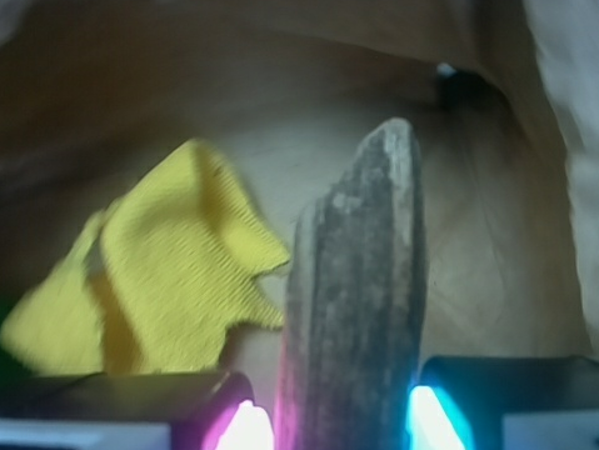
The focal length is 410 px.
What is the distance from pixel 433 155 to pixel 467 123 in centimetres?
2.1

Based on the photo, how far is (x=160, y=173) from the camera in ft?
0.535

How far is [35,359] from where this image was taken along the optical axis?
0.145m

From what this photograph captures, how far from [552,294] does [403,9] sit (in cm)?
13.3

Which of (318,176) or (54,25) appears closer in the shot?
(54,25)

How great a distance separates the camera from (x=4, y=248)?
0.199 meters

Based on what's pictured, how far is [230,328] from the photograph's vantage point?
18.7cm

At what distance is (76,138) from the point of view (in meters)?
0.191

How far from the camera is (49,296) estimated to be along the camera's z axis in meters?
0.147

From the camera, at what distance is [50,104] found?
166 millimetres

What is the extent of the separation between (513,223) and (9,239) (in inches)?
9.47

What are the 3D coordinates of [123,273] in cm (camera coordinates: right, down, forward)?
(-6.7, 1.8, 15.6)

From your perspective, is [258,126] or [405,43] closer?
[405,43]

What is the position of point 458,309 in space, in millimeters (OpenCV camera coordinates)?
(72, 38, 182)

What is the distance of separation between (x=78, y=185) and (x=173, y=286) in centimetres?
8.3

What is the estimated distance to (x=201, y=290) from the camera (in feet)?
0.553

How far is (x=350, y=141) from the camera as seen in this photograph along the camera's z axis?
0.203 meters

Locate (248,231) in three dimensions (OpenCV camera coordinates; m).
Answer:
(-0.023, 0.003, 0.188)

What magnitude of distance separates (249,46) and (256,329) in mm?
122

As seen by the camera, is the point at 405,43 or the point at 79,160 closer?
the point at 405,43

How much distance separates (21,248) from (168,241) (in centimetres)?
8.9
